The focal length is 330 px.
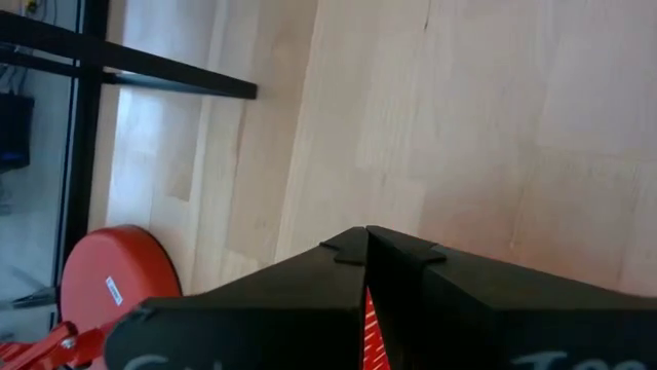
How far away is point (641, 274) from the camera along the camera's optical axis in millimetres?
149

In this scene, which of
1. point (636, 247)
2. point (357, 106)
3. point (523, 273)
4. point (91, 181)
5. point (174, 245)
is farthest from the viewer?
point (91, 181)

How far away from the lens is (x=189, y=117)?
27.3 cm

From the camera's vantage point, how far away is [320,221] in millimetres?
220

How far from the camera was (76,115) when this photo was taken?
31.7 centimetres

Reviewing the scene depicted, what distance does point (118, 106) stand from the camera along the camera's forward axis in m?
0.317

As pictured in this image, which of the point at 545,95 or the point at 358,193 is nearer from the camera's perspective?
the point at 545,95

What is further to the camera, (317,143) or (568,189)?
(317,143)

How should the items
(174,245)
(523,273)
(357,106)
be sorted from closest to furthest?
(523,273) < (357,106) < (174,245)

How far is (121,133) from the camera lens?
31.5 cm

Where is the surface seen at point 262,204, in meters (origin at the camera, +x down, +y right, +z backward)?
(0.012, -0.050, -0.241)

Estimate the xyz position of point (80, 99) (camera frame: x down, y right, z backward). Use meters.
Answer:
(-0.086, -0.242, -0.317)

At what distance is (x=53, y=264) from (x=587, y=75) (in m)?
0.467

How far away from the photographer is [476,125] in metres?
0.178

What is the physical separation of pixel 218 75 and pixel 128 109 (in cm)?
15.8

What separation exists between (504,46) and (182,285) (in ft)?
0.950

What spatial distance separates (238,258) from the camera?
252 millimetres

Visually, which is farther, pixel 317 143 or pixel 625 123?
pixel 317 143

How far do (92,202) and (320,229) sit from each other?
0.268 m

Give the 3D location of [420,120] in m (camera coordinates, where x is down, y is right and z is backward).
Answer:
(-0.039, 0.051, -0.191)

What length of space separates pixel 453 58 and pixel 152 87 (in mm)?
253

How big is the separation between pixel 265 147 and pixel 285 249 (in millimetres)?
74

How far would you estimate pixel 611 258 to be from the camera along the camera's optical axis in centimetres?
15.3
